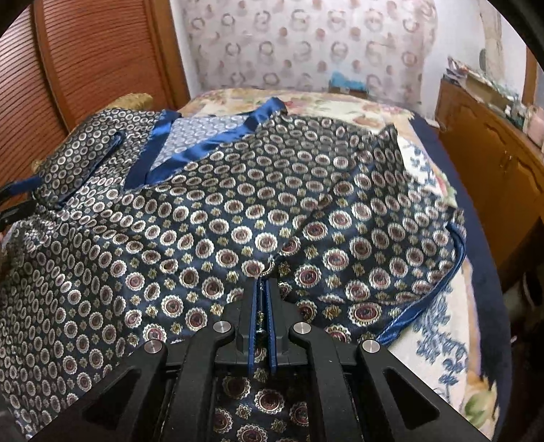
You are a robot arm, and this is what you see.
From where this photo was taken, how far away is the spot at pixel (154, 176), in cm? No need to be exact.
22
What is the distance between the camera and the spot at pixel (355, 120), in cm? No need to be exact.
92
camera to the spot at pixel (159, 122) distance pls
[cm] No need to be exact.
33
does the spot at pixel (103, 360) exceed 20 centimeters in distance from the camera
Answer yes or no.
No
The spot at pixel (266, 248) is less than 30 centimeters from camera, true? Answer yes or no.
Yes
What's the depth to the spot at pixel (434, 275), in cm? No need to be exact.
13
